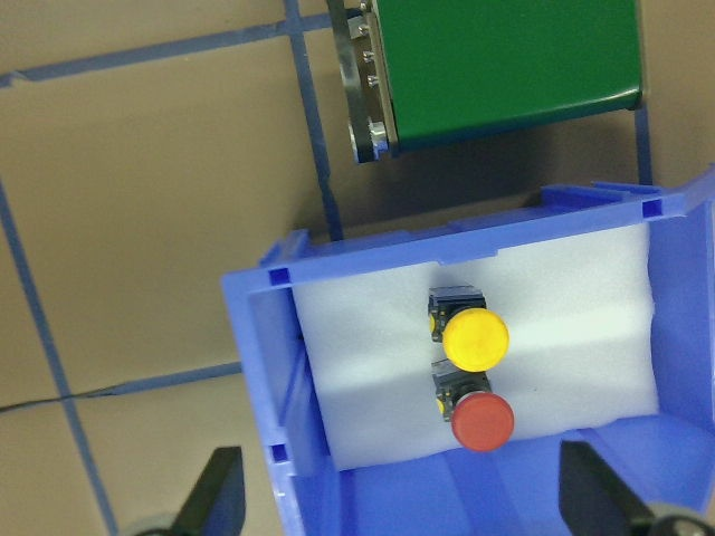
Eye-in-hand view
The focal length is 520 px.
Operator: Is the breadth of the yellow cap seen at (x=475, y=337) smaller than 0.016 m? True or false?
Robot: false
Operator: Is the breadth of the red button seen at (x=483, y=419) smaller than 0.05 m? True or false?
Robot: true
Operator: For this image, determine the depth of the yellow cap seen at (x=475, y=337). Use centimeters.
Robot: ~29.8 cm
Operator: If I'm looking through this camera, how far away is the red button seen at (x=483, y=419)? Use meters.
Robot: ~0.309 m
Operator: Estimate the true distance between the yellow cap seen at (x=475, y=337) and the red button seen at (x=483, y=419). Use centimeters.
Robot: ~5.2 cm
